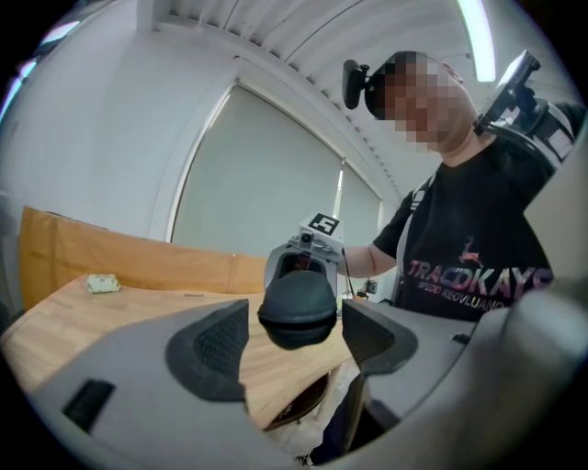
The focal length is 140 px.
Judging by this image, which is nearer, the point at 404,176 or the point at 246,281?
the point at 246,281

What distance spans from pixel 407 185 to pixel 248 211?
11.091 feet

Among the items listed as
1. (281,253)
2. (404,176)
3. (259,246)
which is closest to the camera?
(281,253)

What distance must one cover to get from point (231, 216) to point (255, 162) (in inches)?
20.46

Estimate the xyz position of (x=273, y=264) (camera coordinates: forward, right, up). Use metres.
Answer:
(0.215, -0.033, -0.051)

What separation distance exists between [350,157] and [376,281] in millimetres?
2441

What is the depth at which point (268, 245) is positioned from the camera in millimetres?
1234

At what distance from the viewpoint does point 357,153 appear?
184.2cm

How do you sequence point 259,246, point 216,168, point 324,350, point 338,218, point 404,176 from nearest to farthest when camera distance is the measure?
1. point 324,350
2. point 216,168
3. point 259,246
4. point 338,218
5. point 404,176

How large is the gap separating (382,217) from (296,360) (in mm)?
3329

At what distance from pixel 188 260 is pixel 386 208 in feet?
12.072

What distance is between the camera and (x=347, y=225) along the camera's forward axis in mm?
2026

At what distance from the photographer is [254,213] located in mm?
1132

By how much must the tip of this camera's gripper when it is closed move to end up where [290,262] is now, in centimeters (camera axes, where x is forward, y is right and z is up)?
(13.0, -1.4, 0.2)

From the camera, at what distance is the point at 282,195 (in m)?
1.296

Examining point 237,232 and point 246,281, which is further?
point 237,232

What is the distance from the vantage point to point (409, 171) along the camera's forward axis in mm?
2088

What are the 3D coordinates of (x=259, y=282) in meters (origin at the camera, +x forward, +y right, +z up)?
(0.997, -0.262, -0.375)

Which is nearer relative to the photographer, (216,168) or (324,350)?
(324,350)

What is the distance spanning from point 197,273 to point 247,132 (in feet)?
3.895

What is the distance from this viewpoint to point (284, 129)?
125.9 centimetres

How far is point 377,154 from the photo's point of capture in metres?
2.006

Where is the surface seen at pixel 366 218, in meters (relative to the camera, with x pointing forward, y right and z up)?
(2.429, 1.349, 0.278)

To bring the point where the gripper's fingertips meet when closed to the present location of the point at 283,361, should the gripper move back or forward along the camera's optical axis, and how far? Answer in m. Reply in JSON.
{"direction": "forward", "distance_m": 0.266}

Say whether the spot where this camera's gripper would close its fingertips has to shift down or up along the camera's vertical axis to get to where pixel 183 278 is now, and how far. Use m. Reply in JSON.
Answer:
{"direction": "down", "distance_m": 0.218}

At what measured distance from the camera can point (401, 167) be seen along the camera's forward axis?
82.29 inches

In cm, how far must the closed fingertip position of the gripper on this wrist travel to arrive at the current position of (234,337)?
6.1
